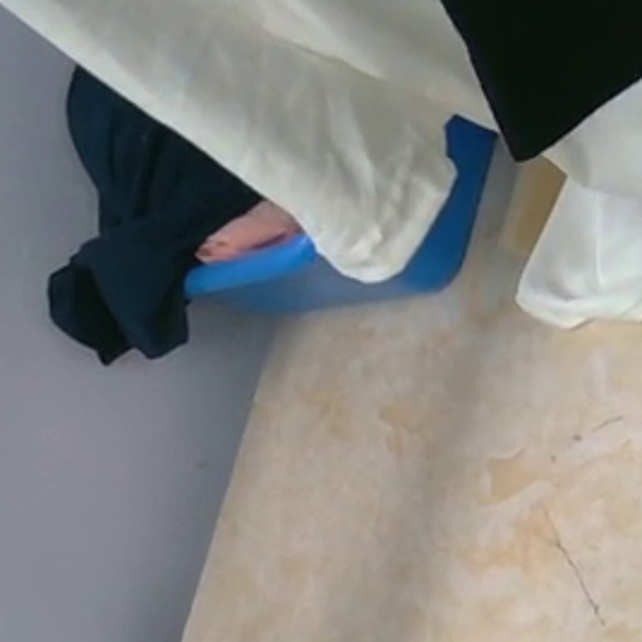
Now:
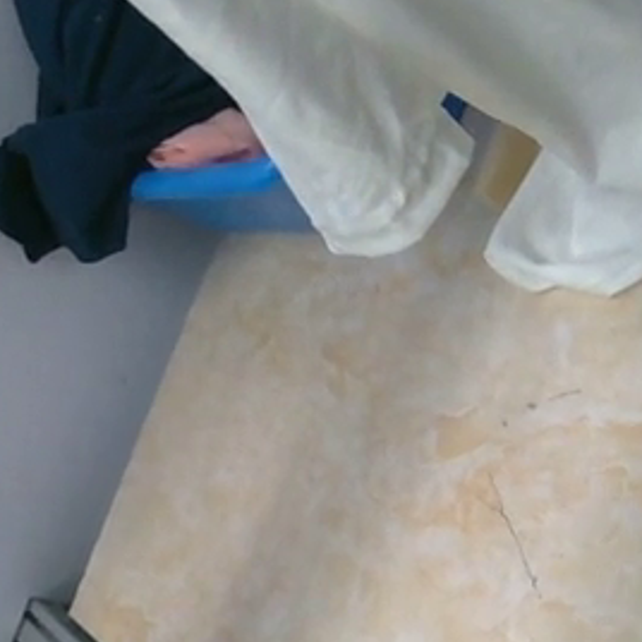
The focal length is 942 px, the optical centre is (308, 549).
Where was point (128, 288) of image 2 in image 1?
[198, 380]
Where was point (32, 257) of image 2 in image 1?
[105, 360]
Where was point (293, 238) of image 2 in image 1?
[343, 311]
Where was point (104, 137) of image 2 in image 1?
[154, 241]
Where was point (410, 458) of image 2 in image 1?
[468, 504]
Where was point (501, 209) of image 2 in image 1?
[528, 253]
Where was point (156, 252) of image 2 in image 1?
[220, 343]
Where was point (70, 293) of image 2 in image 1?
[145, 391]
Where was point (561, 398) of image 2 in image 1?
[605, 427]
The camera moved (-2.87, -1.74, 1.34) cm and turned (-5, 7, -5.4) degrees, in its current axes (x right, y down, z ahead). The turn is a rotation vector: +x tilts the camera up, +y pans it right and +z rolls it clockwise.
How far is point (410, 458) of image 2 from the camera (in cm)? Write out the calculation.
Match in image 1: (468, 504)
Lens distortion: small
With the camera's turn undone = (468, 504) rotated by (5, -7, 5.4) degrees = (360, 432)
Shift in x = 360 − 410 = -50 px
Pixels from centre = 360 − 308 = 52 px
Depth = (focal length × move right − pixels from centre × move ahead) ÷ shift = (942 × (-2.87) − 52 × 1.34) ÷ (-50) = (-2703.54 − 69.68) ÷ (-50) = -2773.22 ÷ (-50) = 55.5 cm
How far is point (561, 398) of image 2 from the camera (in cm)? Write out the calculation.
Match in image 1: (605, 427)
Lens distortion: small
With the camera's turn undone = (605, 427) rotated by (5, -7, 5.4) degrees = (500, 370)
Shift in x = 500 − 561 = -61 px
Pixels from centre = 500 − 308 = 192 px
Depth = (focal length × move right − pixels from centre × move ahead) ÷ shift = (942 × (-2.87) − 192 × 1.34) ÷ (-61) = (-2703.54 − 257.28) ÷ (-61) = -2960.82 ÷ (-61) = 48.5 cm
